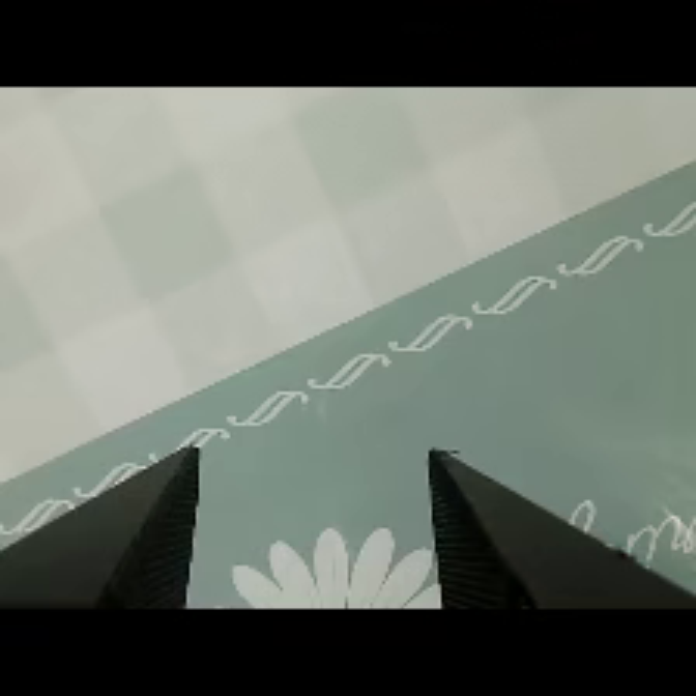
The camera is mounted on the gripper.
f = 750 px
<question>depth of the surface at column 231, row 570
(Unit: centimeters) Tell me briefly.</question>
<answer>31 centimetres, roughly.</answer>
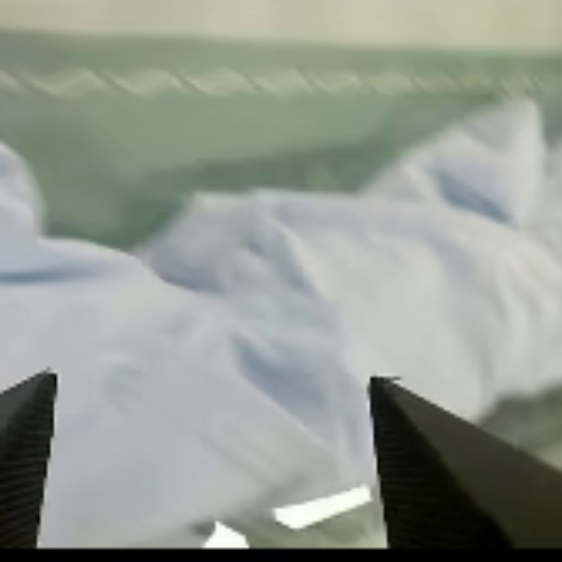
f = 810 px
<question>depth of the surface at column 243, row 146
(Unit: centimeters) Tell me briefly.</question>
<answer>35 centimetres, roughly.</answer>
